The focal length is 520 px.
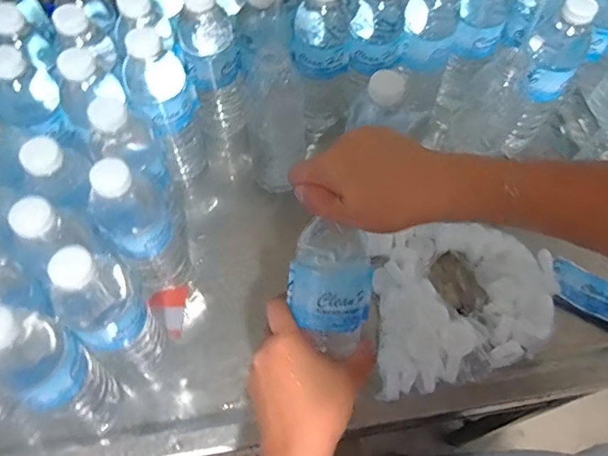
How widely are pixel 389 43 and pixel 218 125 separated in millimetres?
236

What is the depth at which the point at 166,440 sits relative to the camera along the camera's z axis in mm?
508

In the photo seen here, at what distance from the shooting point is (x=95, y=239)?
1.499ft

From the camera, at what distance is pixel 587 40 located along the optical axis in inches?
23.11

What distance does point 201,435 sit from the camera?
1.656 feet

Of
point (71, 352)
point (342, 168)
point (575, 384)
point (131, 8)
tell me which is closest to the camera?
point (342, 168)

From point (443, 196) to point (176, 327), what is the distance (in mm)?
335

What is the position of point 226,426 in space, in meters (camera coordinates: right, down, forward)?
(-0.076, 0.194, 0.509)

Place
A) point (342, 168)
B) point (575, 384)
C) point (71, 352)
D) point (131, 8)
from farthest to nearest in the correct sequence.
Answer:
1. point (575, 384)
2. point (131, 8)
3. point (71, 352)
4. point (342, 168)

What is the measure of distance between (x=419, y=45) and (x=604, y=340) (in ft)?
1.250

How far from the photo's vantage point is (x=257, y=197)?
62.8 cm

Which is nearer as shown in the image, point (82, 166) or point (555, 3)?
point (82, 166)

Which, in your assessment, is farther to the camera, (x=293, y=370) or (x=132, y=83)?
(x=132, y=83)

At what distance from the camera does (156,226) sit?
19.17 inches

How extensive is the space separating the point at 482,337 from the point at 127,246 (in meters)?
0.363

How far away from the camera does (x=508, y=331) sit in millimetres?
537

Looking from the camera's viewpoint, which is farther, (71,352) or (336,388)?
(71,352)

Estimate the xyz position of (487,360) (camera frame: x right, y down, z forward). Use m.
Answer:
(0.183, 0.132, 0.518)

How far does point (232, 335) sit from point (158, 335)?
0.078 meters

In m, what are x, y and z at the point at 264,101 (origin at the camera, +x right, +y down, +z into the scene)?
(-0.039, -0.124, 0.511)

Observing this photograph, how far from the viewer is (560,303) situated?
0.581 m

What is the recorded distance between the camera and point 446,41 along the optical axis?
603 mm

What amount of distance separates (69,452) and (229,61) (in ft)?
1.425
